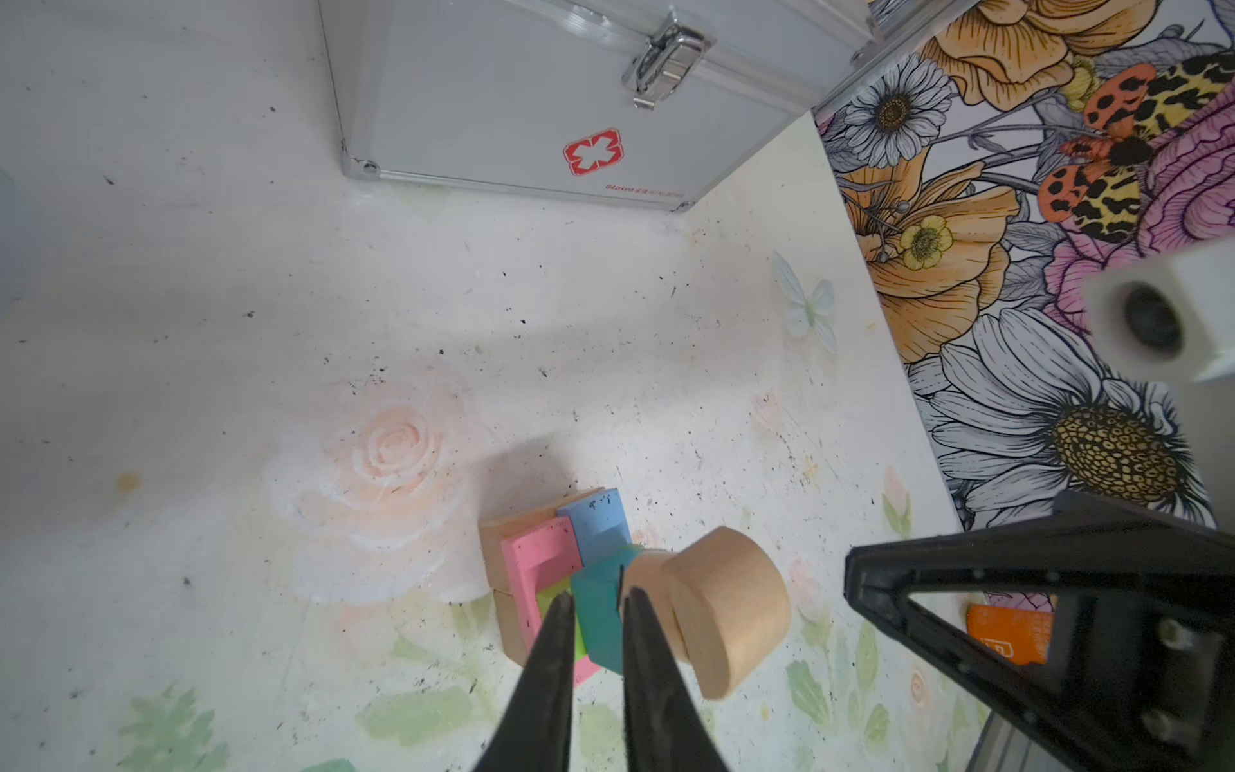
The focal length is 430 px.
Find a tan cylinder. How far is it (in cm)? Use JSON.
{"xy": [727, 585], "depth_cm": 11.8}
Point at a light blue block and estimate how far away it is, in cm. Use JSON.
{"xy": [598, 516], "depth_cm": 20.1}
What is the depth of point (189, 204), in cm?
18.4
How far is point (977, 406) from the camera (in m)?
0.553
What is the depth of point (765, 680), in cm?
28.8
